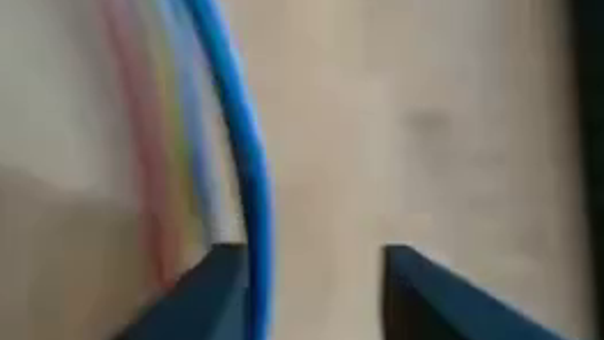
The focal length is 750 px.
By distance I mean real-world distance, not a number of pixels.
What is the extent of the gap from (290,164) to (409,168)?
3.8cm

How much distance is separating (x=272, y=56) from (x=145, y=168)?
40mm

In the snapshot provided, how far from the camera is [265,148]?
0.480ft

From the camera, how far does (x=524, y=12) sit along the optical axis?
0.754 ft

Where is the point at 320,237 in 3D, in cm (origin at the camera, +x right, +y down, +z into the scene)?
(0.3, 1.4, 15.2)

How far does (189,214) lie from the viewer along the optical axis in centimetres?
13.1

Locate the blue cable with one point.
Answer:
(228, 81)

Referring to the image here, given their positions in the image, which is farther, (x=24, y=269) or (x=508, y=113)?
(x=508, y=113)

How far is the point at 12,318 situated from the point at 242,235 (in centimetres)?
4.6

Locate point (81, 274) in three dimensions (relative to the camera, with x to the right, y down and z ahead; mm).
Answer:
(-34, 16, 114)

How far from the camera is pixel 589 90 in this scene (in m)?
0.231

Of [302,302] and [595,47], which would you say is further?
[595,47]

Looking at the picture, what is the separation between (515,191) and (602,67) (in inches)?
2.13

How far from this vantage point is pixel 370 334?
6.18 inches

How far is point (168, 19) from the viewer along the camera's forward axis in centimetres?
13.5

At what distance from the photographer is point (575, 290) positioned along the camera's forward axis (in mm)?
216

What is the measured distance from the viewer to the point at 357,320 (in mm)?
154

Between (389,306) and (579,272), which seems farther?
(579,272)
